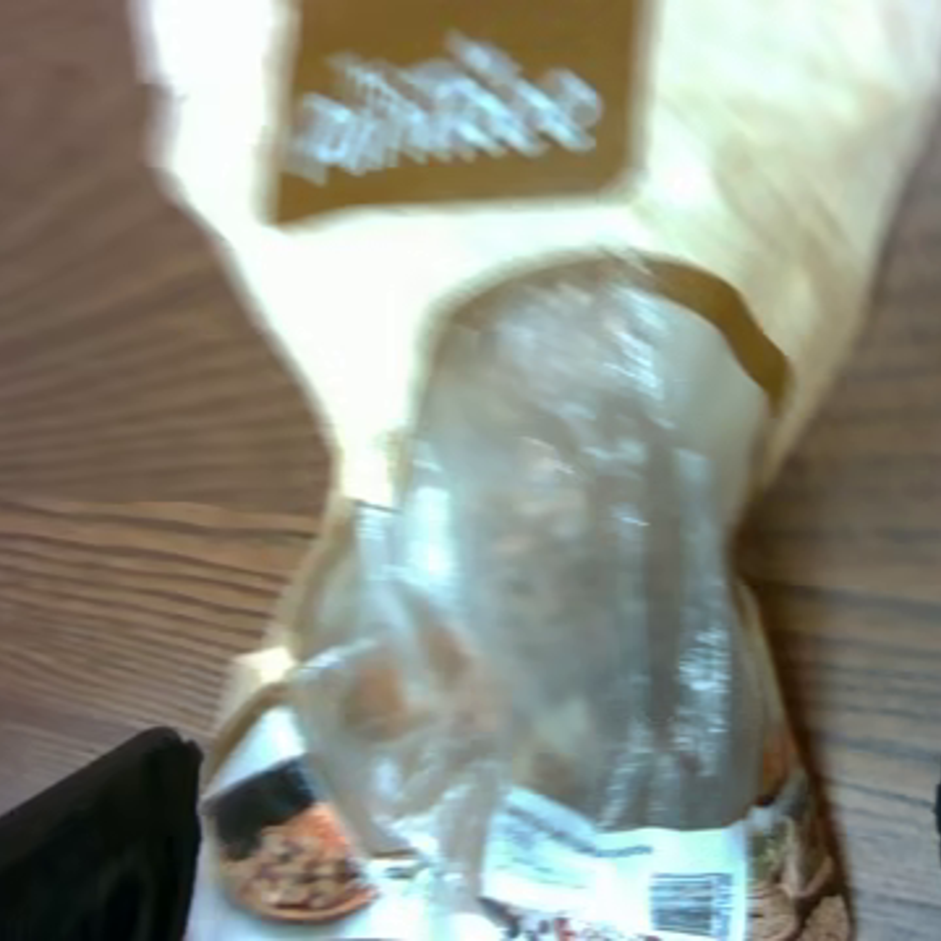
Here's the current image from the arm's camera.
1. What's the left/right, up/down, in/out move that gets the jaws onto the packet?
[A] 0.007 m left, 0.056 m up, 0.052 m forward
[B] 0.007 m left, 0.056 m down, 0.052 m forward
A
